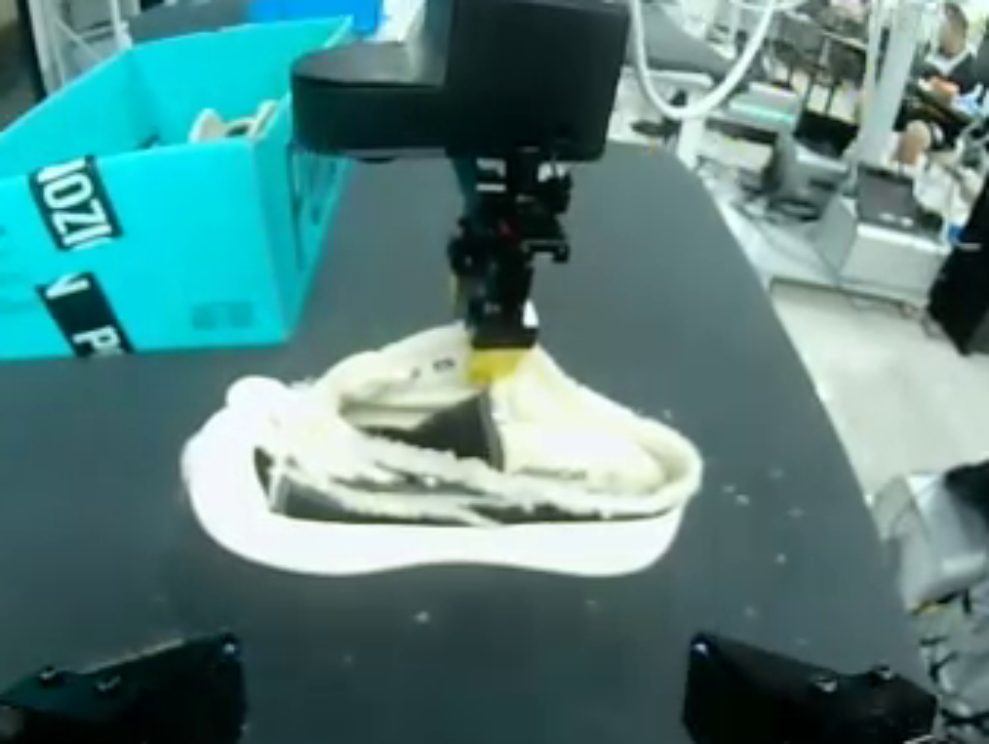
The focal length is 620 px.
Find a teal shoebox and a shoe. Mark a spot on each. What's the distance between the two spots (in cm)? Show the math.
Teal shoebox: at (103, 229), depth: about 33.8 cm
Shoe: at (390, 464), depth: about 25.4 cm
Difference across the image: about 24.9 cm
Depth difference = 33.8 - 25.4 = 8.4 cm
Distance = sqrt(difference across the image^2 + depth difference^2) = sqrt(24.9^2 + 8.4^2) = 26.3 cm
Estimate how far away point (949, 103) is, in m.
1.510
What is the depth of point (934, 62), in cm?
147.3
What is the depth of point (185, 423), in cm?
37.6
